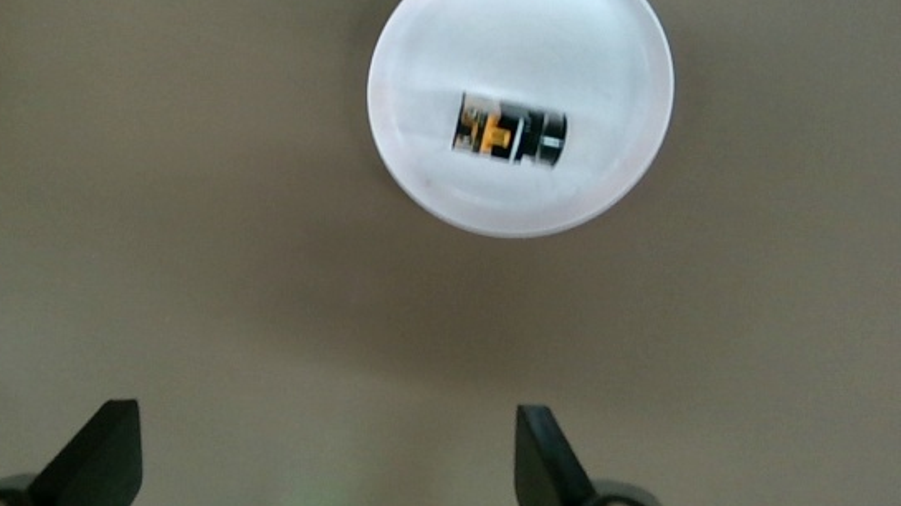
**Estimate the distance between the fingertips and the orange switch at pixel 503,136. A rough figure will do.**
The distance from the fingertips to the orange switch at pixel 503,136 is 0.26 meters.

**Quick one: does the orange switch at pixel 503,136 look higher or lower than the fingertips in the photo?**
The orange switch at pixel 503,136 is higher in the photo.

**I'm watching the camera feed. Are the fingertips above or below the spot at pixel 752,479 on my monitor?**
The fingertips appear above the spot at pixel 752,479 in the image.

